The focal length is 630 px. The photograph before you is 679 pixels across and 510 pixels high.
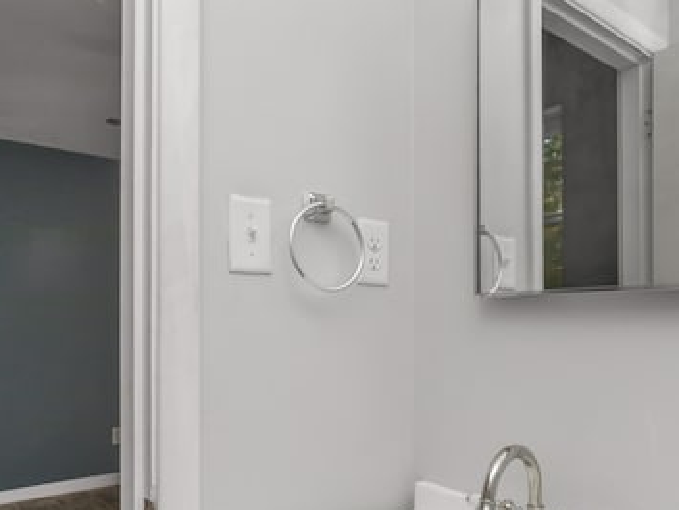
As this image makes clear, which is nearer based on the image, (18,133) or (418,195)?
(418,195)

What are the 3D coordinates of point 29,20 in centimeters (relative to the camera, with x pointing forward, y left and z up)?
(266, 123, 93)

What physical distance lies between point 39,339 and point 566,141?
3.76m

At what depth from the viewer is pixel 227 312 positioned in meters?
0.96

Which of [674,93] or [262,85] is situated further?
[262,85]

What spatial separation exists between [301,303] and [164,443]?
12.0 inches

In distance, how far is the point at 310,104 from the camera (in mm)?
1091

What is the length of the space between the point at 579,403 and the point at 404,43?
0.76 meters

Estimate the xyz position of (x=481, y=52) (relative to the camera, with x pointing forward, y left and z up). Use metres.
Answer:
(1.10, -0.25, 0.35)

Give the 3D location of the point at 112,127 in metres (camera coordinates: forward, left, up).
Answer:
(3.88, 1.34, 0.74)

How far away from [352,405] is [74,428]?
350 centimetres

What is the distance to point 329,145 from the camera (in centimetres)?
111

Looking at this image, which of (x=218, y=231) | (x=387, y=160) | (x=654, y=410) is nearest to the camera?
(x=654, y=410)

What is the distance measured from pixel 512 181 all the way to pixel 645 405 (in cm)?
42

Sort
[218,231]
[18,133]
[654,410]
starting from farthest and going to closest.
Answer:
[18,133] > [218,231] > [654,410]

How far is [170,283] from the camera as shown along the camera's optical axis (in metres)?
0.91

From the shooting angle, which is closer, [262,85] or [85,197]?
[262,85]

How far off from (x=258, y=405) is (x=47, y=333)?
135 inches

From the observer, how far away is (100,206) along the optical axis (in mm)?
4233

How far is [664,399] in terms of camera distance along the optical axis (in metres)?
0.81

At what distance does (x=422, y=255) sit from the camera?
47.5 inches

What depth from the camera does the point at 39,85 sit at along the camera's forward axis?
327cm

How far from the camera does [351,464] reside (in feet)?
3.58
